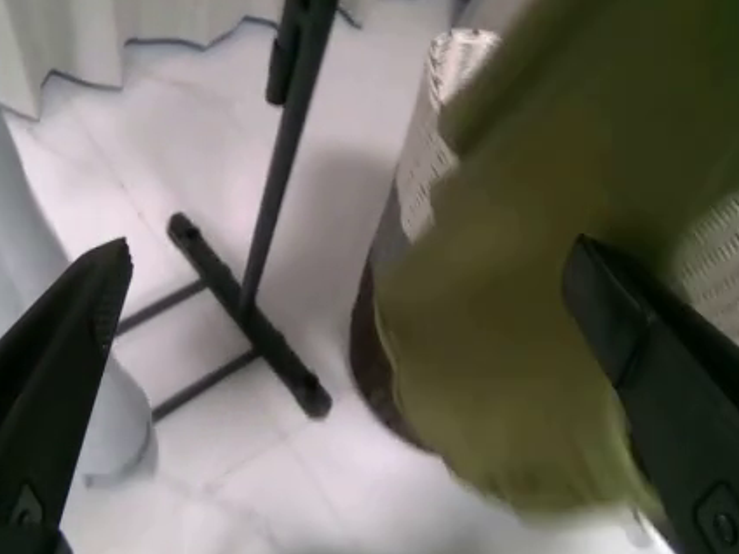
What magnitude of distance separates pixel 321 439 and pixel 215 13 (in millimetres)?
876

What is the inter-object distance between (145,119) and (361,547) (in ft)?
2.747

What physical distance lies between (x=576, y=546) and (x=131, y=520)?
0.630 m

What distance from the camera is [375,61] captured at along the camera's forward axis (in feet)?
4.435

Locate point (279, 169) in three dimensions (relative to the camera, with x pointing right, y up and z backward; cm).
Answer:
(-9.8, 11.5, -60.3)

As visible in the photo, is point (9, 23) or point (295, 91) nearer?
point (295, 91)

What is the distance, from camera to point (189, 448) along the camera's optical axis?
0.770 meters

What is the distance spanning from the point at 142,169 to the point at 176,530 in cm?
61.0

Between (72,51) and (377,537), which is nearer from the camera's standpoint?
(377,537)

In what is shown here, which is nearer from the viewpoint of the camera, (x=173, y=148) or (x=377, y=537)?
(x=377, y=537)

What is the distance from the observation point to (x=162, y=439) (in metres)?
0.762

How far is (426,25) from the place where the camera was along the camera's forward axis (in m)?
1.502

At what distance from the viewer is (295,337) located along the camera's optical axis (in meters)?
0.911

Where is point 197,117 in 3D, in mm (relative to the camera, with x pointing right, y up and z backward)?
(-341, 316, -1087)

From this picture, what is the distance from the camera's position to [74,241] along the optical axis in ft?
2.830

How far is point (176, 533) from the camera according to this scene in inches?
28.01

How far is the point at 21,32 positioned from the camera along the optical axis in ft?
2.744

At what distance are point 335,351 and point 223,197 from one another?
1.139 ft

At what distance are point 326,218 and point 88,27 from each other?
541 mm

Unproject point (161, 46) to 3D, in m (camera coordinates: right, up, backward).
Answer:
(-0.442, 0.491, -1.151)

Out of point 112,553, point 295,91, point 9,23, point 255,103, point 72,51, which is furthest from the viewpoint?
point 255,103

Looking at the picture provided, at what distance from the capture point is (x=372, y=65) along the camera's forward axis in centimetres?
134.1

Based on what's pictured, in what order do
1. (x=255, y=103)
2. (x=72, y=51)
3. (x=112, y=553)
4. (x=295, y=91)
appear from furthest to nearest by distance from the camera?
1. (x=255, y=103)
2. (x=72, y=51)
3. (x=112, y=553)
4. (x=295, y=91)
